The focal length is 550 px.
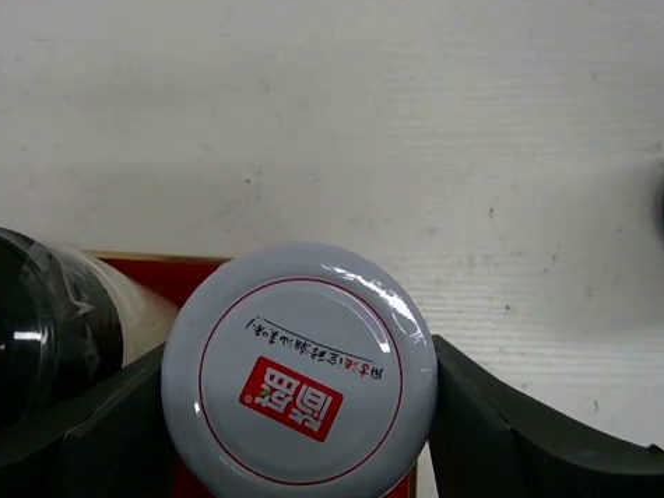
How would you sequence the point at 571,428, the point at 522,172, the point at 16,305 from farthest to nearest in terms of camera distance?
the point at 522,172, the point at 16,305, the point at 571,428

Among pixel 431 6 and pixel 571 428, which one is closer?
pixel 571 428

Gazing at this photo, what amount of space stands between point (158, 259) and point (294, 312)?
10.7 cm

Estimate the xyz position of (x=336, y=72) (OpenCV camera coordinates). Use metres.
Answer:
(0.002, -0.079, 0.250)

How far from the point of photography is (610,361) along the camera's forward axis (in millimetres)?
212

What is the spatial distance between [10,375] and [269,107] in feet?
0.556

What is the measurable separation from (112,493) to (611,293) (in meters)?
0.199

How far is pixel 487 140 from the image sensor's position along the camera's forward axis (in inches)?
9.42

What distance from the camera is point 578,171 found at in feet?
0.769

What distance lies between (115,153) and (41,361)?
153 mm

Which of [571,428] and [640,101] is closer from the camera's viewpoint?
[571,428]

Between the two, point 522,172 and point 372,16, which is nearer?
point 522,172

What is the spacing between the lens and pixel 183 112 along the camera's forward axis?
247mm

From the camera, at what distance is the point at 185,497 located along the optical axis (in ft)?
0.658

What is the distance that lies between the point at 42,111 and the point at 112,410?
0.665 ft

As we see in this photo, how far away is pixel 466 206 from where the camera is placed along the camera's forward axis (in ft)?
0.759

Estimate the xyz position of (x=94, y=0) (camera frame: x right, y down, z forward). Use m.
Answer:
(-0.113, -0.118, 0.265)

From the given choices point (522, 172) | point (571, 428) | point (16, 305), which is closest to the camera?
point (571, 428)

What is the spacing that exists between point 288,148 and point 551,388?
0.145 m

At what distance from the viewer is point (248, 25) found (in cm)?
25.8

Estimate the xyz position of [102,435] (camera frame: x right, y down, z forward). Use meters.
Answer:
(-0.038, 0.031, 0.088)

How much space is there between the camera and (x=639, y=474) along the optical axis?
0.149 feet

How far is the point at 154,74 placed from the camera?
253mm
